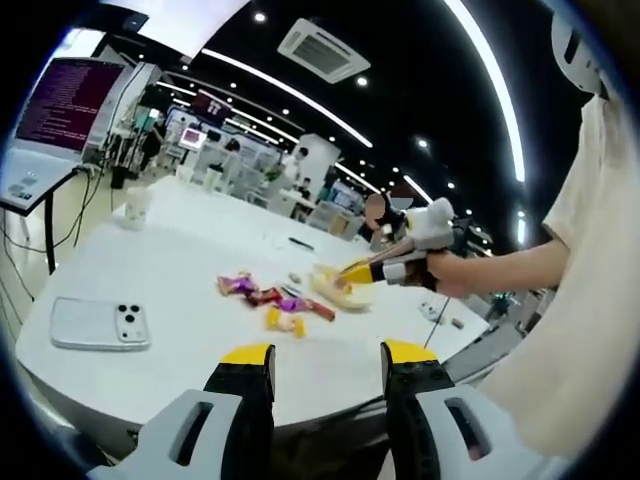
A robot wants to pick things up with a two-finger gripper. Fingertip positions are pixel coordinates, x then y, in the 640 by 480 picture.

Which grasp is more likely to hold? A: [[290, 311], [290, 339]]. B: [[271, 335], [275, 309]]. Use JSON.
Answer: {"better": "B", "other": "blocked"}

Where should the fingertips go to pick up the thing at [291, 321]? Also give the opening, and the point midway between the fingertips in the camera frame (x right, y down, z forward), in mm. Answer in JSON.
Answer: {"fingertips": [[262, 316], [305, 327]], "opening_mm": 85, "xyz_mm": [-71, 140, 359]}

